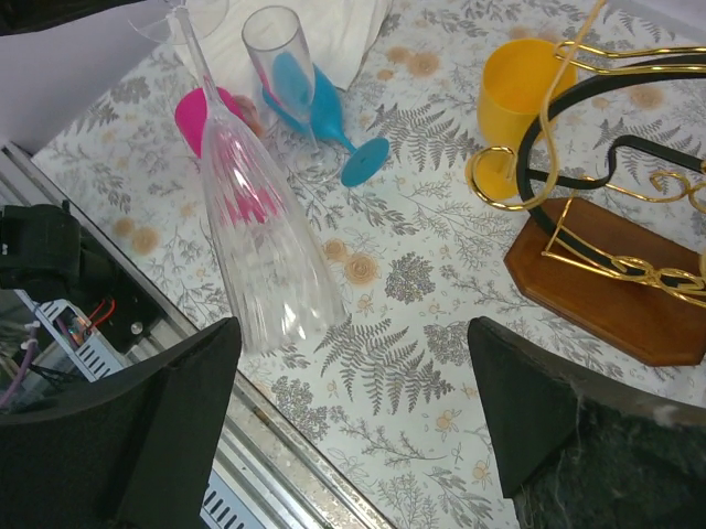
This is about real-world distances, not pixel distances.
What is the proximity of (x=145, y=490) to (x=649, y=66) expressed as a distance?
315mm

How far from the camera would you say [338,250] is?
527 mm

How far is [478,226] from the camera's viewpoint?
1.690 feet

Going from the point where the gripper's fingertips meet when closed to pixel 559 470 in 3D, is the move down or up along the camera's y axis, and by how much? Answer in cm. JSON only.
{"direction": "down", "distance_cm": 2.0}

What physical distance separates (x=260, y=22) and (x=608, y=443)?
427mm

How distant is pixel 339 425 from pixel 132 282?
1.021ft

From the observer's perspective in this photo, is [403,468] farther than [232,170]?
Yes

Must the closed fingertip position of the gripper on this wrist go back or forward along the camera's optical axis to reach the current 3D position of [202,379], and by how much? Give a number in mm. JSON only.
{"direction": "back", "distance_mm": 36}

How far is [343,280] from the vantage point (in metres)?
0.513

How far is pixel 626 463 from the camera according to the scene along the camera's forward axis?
6.3 centimetres

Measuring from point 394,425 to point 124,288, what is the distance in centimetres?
36.8

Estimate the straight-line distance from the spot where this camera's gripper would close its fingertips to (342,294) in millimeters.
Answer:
358

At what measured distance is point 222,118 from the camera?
22.6cm

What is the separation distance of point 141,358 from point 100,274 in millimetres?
110

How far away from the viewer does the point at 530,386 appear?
0.097 meters

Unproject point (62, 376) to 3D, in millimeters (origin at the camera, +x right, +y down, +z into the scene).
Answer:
(-362, 131, 524)

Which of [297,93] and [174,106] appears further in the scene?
[174,106]

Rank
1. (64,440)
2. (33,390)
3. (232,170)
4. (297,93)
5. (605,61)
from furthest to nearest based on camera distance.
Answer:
(605,61) → (33,390) → (297,93) → (232,170) → (64,440)

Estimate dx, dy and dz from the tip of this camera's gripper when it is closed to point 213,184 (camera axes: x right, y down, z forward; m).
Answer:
(-0.070, -0.060, 0.063)

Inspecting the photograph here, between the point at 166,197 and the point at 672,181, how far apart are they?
636mm

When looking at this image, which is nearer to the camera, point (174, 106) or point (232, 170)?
point (232, 170)

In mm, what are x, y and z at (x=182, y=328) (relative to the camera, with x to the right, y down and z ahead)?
(-211, 72, 520)

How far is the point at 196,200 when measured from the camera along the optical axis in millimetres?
576

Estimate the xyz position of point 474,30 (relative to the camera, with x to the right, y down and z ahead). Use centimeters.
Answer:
(16.9, -34.2, 61.2)

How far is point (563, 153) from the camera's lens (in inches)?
20.97

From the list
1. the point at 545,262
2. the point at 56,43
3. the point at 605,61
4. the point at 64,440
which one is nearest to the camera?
the point at 64,440

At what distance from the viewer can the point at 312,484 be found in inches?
17.54
